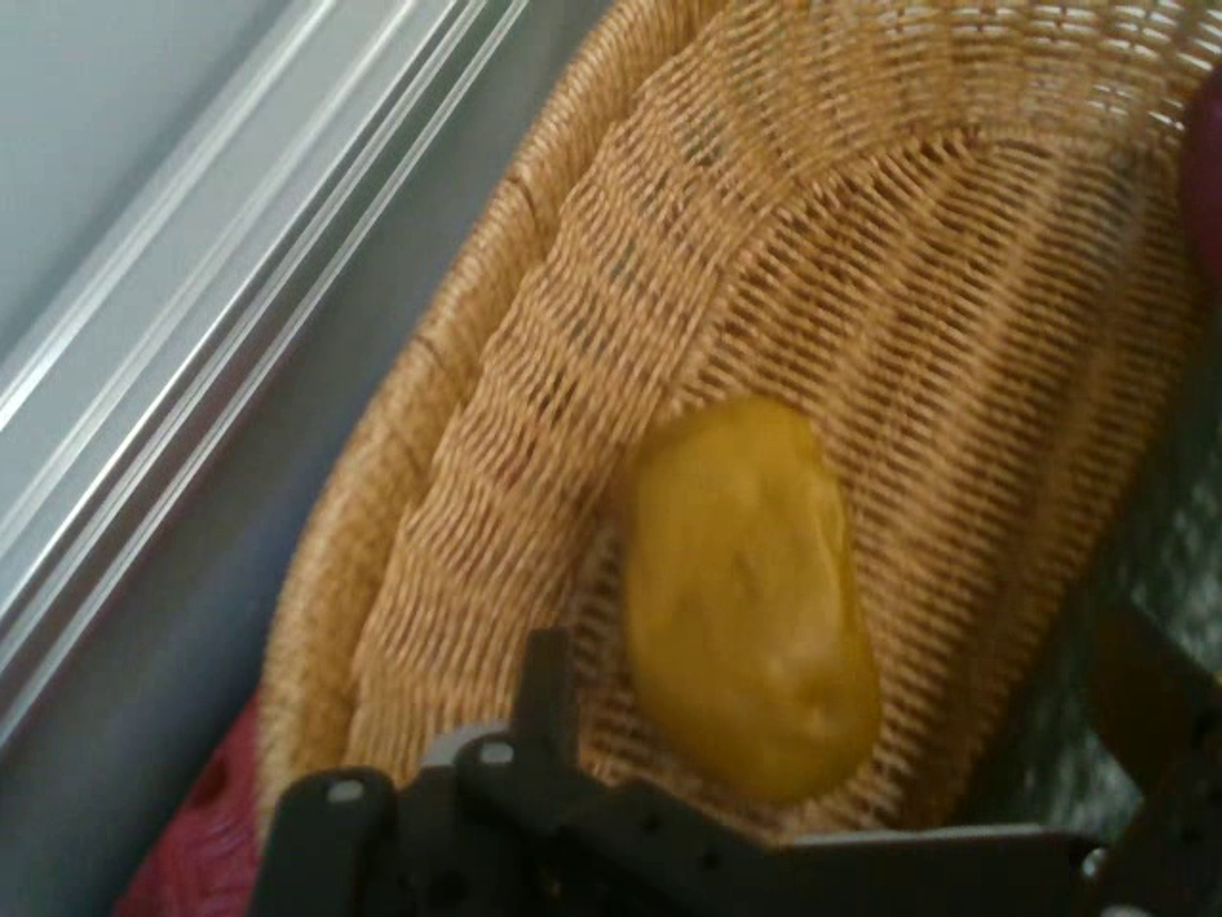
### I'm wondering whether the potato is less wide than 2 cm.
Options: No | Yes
No

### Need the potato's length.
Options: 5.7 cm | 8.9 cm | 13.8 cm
8.9 cm

